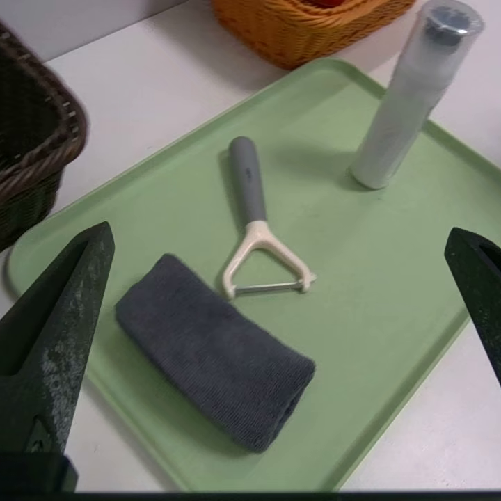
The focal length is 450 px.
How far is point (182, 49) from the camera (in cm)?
47.1
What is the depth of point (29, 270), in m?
0.322
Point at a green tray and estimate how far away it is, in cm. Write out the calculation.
Position in the image: (375, 322)
Edges: (185, 136), (405, 402)
Span in pixels = √((405 - 185)² + (402 - 136)²) = 345 px
True span ≈ 27.5 cm
Depth = focal length × true span / span in pixels = 450 × 27.5 / 345 = 35.9 cm
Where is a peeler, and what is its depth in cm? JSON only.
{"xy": [258, 239], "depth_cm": 34.3}
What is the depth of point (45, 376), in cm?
7.8
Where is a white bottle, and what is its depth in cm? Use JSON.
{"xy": [449, 25], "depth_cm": 27.3}
